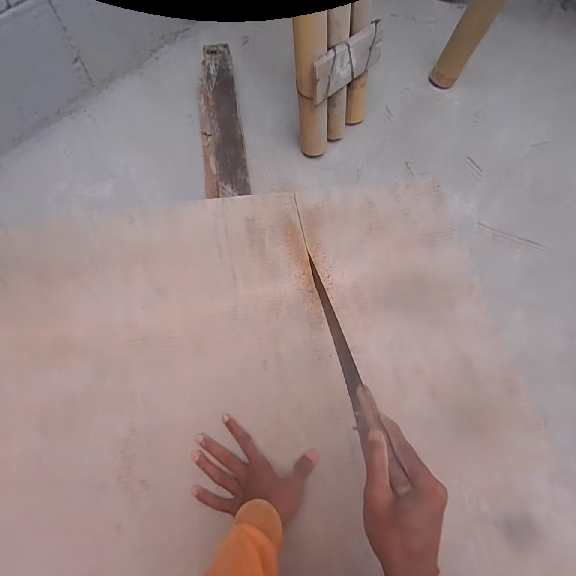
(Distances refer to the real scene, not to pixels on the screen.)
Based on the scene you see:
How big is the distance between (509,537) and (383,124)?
33.27 inches

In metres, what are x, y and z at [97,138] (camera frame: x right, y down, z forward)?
(-0.450, -0.353, 0.800)

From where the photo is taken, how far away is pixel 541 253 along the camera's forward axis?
0.698 metres

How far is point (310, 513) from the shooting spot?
0.475 meters

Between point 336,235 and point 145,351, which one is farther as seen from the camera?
point 336,235

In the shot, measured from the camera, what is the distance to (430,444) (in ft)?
1.647

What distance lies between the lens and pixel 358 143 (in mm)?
822

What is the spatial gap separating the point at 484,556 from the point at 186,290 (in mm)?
580

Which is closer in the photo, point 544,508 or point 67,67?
point 544,508

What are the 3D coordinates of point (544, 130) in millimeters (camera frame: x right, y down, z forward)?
(669, -409, 882)

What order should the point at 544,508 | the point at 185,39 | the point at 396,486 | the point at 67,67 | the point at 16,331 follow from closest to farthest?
the point at 396,486 < the point at 544,508 < the point at 16,331 < the point at 67,67 < the point at 185,39

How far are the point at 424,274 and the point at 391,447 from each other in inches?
13.81

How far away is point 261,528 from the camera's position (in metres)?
0.363

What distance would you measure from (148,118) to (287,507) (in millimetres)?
866

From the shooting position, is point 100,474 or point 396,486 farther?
point 100,474

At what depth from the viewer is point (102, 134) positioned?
803 mm

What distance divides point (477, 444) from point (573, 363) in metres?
0.294

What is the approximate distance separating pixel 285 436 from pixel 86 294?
404 mm

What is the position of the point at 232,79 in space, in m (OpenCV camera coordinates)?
(-0.130, -0.484, 0.787)

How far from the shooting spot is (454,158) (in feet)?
2.698

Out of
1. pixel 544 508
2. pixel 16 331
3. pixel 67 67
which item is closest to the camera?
pixel 544 508

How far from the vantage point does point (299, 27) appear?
23.03 inches

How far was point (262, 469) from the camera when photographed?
45.6 centimetres
